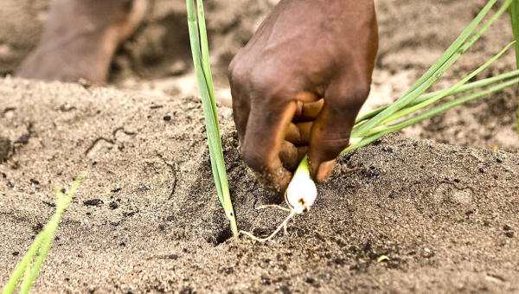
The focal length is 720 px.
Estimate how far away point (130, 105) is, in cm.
60.7
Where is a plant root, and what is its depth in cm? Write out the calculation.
Location: (274, 233)
Opposite edges: (252, 239), (296, 213)
Apparent size = sqrt((296 - 252)^2 + (239 - 213)^2) = 51 px
True size: about 3.3 cm
Distance = focal length * true size / apparent size = 720 * 3.3 / 51 = 46.6 cm
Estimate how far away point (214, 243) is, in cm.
47.0
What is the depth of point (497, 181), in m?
0.486
